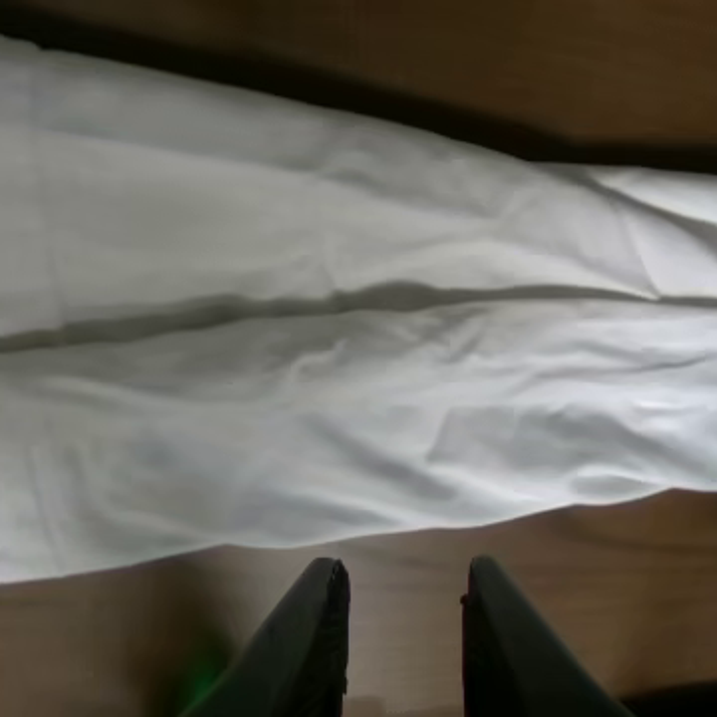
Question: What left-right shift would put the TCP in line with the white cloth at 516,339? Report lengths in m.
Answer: Should be 0.041 metres right.

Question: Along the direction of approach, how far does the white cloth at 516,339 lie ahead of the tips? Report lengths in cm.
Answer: Roughly 11.9 centimetres ahead of the tips.

